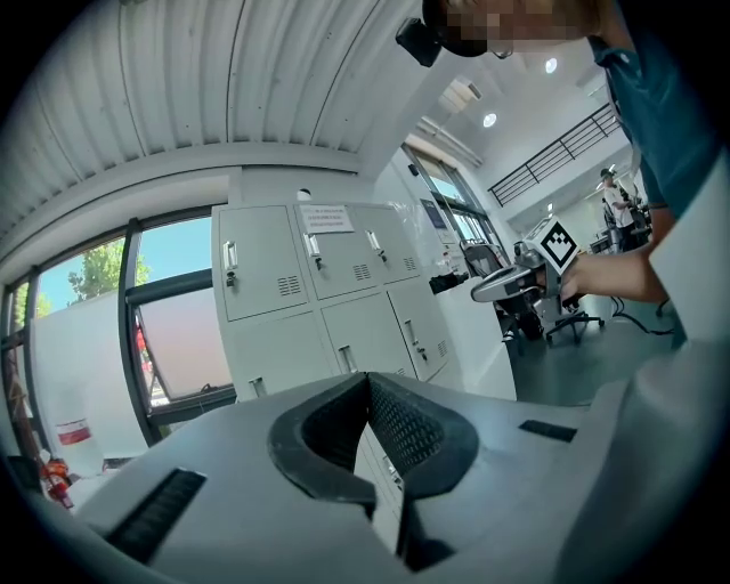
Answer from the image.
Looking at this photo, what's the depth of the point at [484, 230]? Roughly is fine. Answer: 3.90 metres
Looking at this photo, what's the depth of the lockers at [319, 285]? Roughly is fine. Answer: 0.62 metres
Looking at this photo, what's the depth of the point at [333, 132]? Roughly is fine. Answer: 1.34 metres
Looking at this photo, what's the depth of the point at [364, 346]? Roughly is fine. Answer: 0.62 metres
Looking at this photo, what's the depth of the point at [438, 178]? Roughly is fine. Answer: 3.70 metres
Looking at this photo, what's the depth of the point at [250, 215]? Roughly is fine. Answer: 0.57 metres
